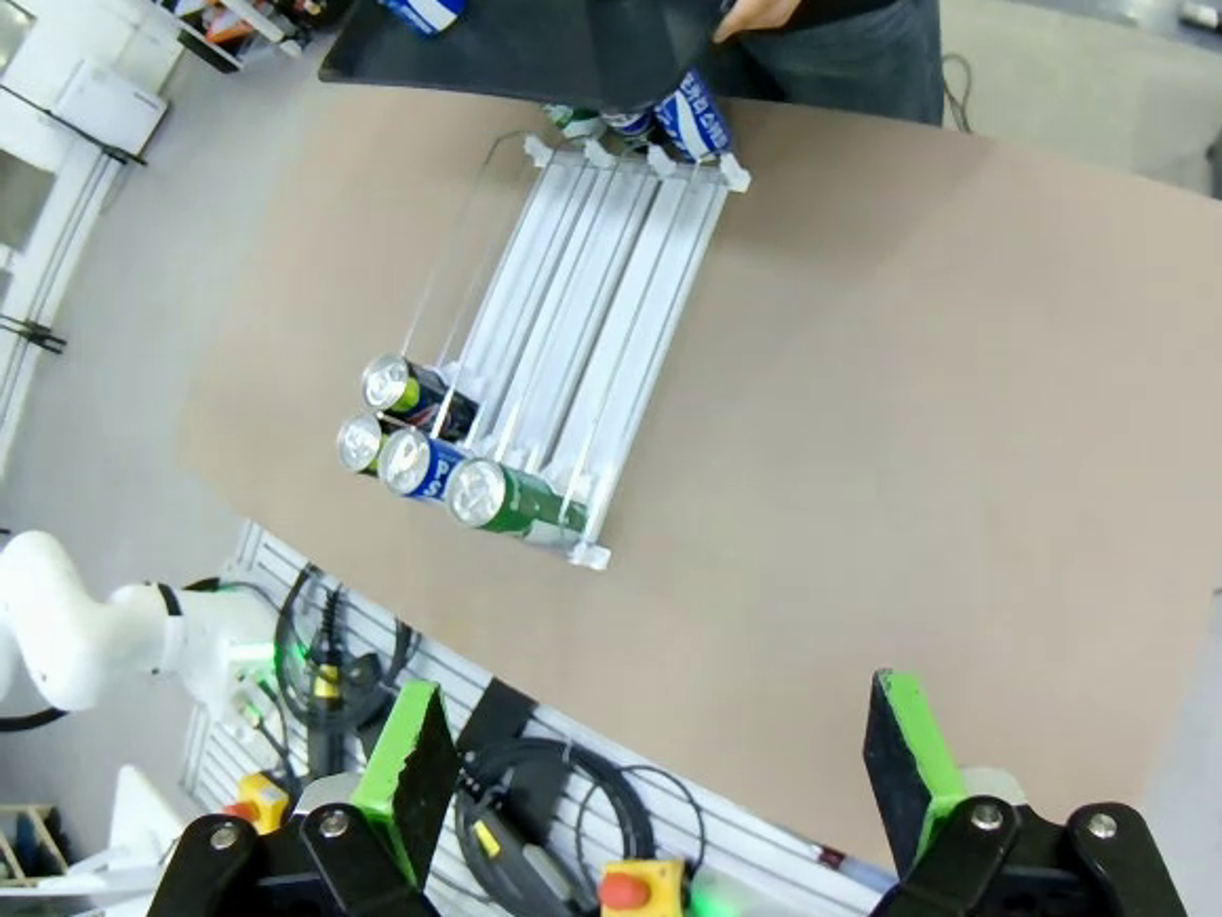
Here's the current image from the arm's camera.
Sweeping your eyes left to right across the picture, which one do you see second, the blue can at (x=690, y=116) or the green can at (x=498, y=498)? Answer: the blue can
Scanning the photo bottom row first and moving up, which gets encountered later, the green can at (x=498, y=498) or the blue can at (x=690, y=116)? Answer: the blue can
